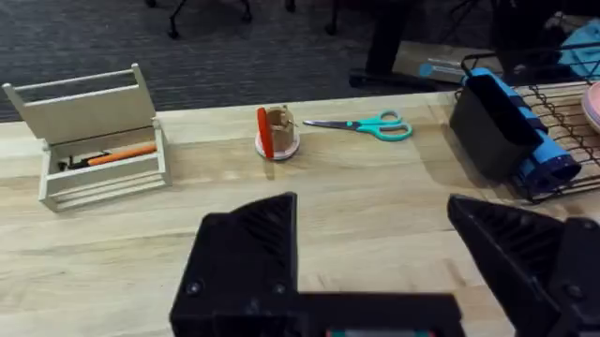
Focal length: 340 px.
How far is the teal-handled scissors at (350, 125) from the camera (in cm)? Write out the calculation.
Real size ≈ 18.5 cm
Endpoints: (314, 125), (410, 125)
Size in the image = 410 - 314 = 96 px
Distance = focal length × real size / size in the image = 340 × 18.5 / 96 = 65.5 cm
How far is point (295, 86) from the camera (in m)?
2.021
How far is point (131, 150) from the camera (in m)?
0.602
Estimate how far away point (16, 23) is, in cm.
230.8
